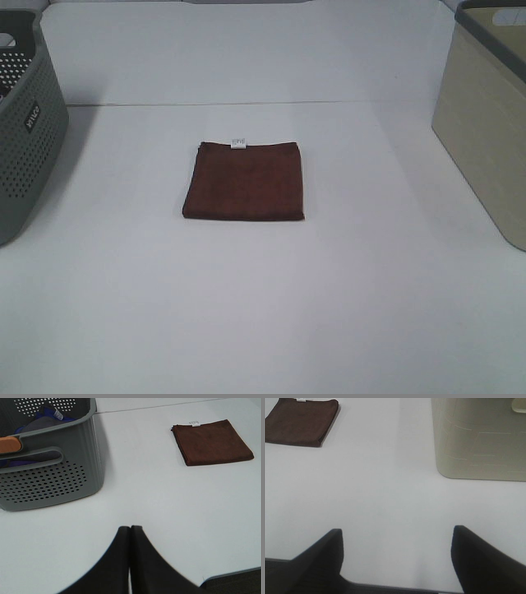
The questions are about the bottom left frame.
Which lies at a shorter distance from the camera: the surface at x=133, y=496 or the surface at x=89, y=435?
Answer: The surface at x=89, y=435 is closer to the camera.
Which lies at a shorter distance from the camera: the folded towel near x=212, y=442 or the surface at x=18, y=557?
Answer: The surface at x=18, y=557 is closer to the camera.
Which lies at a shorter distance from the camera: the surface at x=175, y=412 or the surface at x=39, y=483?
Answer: The surface at x=39, y=483 is closer to the camera.
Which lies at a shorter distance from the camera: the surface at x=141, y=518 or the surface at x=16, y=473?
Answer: The surface at x=16, y=473 is closer to the camera.
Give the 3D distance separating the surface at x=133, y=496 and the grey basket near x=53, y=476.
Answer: Roughly 6.8 inches in a straight line.
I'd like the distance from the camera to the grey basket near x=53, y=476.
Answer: Maybe 14.8 inches.
